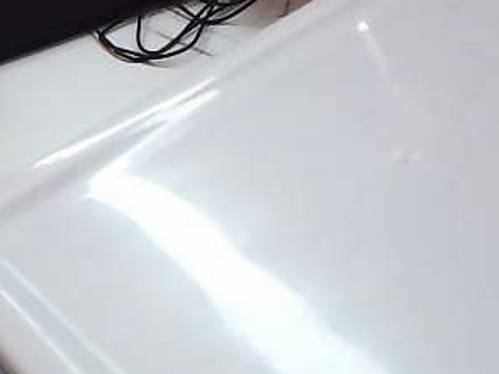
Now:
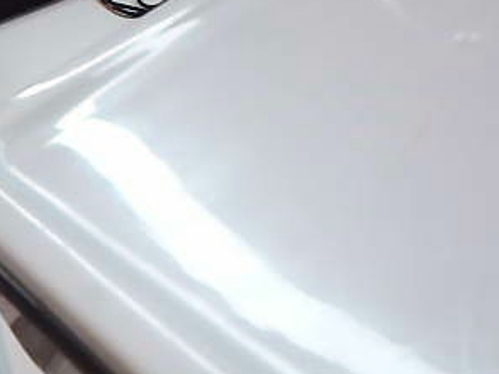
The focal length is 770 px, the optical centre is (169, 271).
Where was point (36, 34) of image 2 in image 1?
[40, 75]
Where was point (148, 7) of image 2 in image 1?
[148, 54]
